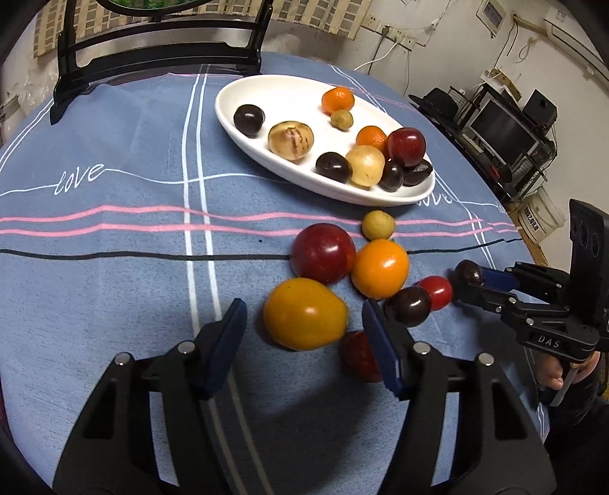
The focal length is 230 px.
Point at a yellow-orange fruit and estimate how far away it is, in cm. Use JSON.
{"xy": [304, 313], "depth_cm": 10.1}
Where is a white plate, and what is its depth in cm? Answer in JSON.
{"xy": [266, 91], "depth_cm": 25.5}
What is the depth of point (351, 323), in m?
0.139
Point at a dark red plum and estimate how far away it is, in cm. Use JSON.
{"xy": [324, 253], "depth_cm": 12.5}
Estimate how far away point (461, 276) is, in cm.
16.6
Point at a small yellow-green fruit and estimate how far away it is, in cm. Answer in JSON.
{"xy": [377, 225], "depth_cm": 17.2}
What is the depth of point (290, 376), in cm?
11.1
